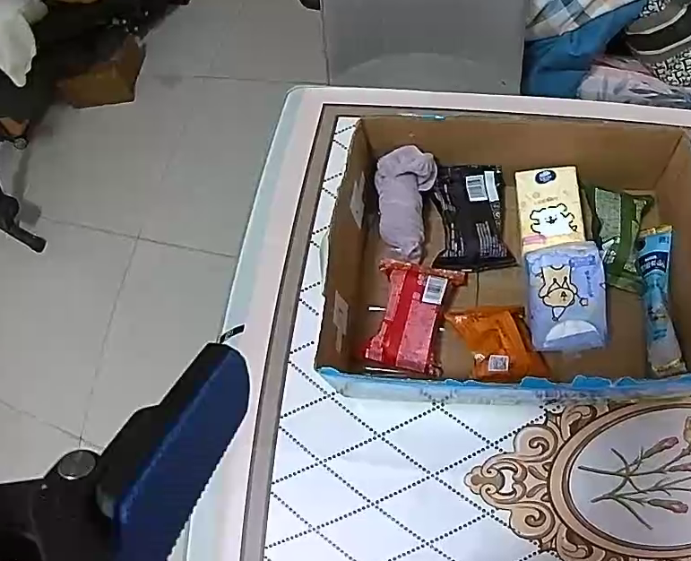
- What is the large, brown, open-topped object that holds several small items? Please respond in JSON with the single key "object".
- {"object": "cardboard box"}
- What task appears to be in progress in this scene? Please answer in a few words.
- Picking or packing items in a box
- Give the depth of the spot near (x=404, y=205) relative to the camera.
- 50.0 cm
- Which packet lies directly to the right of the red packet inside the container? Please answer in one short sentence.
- The orange packet lies directly to the right of the red packet.
